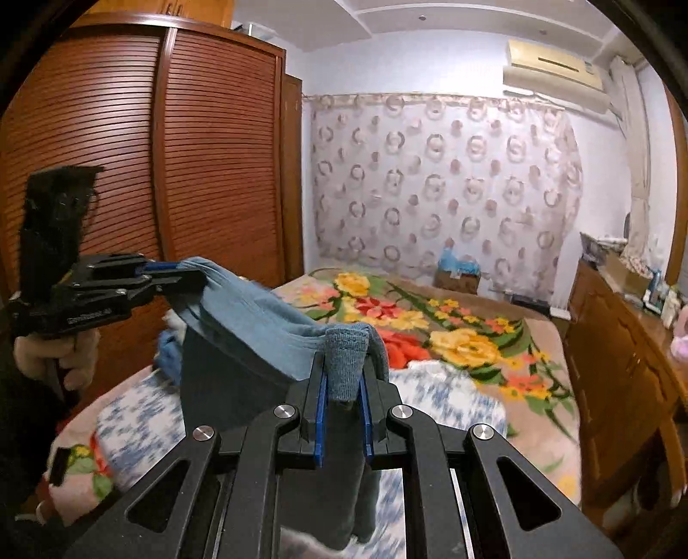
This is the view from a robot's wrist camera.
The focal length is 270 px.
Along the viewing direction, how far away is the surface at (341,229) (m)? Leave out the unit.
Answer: 2.386
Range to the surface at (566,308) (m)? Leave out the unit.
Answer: 1.661
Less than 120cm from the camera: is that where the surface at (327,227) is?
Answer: Nope
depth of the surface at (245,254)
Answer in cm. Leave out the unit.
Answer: 125.3
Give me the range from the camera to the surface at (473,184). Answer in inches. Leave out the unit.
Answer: 68.5
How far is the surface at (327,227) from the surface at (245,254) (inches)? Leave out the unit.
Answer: 51.8
